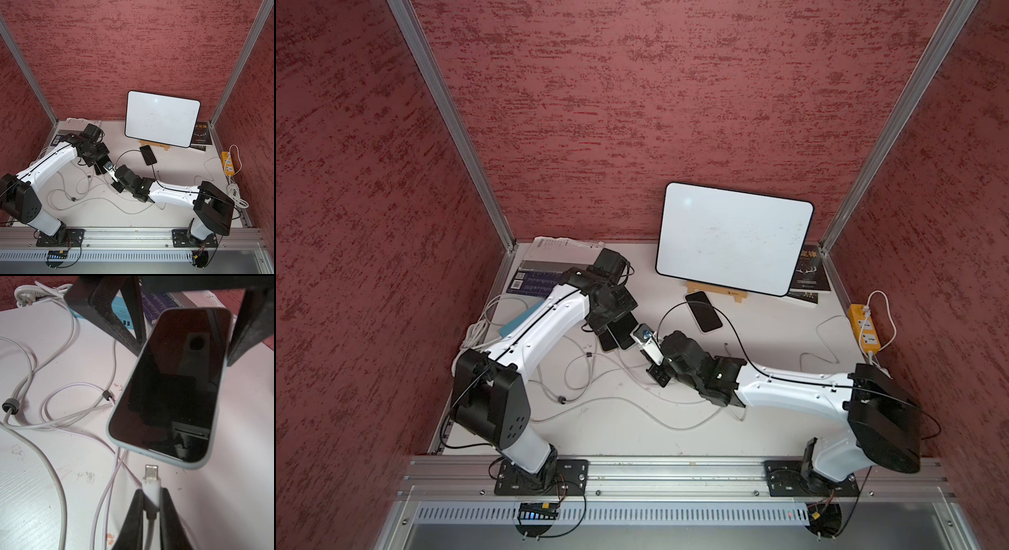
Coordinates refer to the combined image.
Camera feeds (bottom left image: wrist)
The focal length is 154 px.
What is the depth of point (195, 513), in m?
0.214
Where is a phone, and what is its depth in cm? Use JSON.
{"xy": [170, 389], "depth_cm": 11.5}
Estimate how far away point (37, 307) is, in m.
0.375
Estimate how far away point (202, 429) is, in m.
0.096
